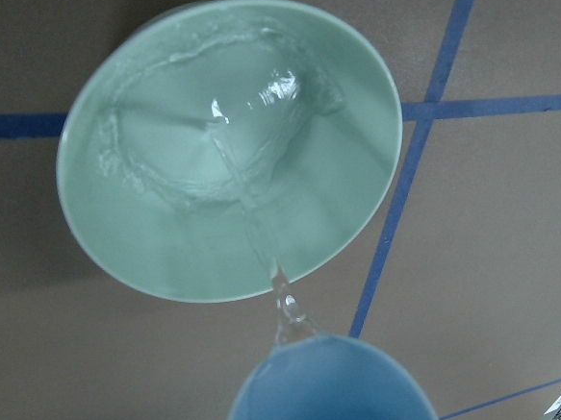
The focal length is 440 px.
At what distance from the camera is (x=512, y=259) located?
0.334 m

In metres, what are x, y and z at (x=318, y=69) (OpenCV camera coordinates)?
(0.015, -0.054, 0.169)

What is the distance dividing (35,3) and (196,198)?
92 mm

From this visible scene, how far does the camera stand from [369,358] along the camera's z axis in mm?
139

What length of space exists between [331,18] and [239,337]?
0.690ft

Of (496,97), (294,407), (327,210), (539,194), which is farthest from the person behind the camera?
(539,194)

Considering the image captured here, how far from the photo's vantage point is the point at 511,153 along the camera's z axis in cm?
25.9

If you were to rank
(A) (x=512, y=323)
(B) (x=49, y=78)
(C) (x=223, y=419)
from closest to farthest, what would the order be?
(B) (x=49, y=78), (C) (x=223, y=419), (A) (x=512, y=323)

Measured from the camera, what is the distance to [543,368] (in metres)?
0.513

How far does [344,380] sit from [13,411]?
0.222m

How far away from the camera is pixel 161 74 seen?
16.1 cm

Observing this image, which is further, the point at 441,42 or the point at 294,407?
the point at 441,42

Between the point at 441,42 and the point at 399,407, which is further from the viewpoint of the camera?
the point at 441,42

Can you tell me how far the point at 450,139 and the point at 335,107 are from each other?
8.9cm

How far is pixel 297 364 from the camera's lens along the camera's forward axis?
0.132 metres

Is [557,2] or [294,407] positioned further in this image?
[557,2]

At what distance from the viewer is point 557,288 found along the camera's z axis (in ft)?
1.289

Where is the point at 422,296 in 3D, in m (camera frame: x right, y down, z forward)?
(0.105, 0.064, 0.324)

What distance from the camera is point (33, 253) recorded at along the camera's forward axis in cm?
19.4

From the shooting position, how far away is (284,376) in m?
0.130

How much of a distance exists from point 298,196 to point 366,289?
0.119 metres

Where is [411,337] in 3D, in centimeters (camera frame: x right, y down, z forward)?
(10.6, 10.4, 35.8)

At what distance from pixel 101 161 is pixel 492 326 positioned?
1.201 feet
